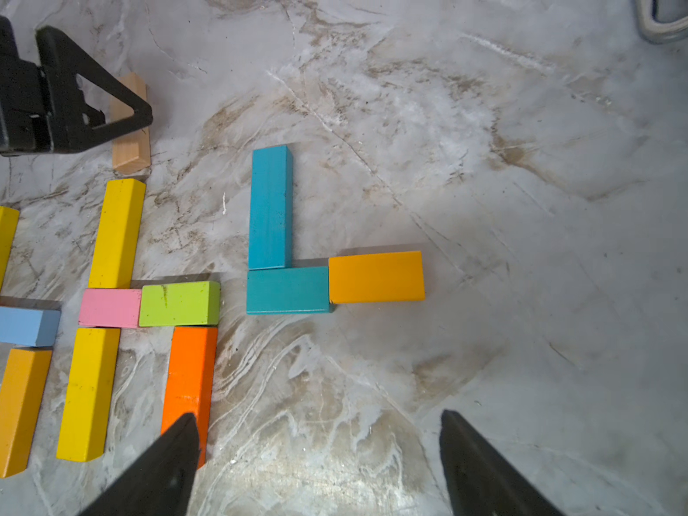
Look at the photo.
What is the depth value of the short teal block near 287,291? Roughly is fine. 202 mm.
Ignoring left-right and up-down, how far ahead of the fingers along the gripper's pointing direction is the long teal block near 270,206? Roughly is fine. I'd say 148 mm.
If the gripper were to line up with the short orange-yellow block near 376,277, would it shift left or right? Right!
Give me the side offset to the long teal block near 270,206, measured from the fingertips. Roughly is fine. Maybe 39 mm to the left.
Camera-to-short orange-yellow block near 376,277 range? Roughly is fine. The camera is 189 mm from the short orange-yellow block near 376,277.
Should the gripper go up or down in the onboard camera view so it's aimed squarely at the long teal block near 270,206? Up in the wrist-cam view.
Estimate the left/right move needed to align the gripper with the short teal block near 287,291. Roughly is fine. Estimate: 25 mm to the left.
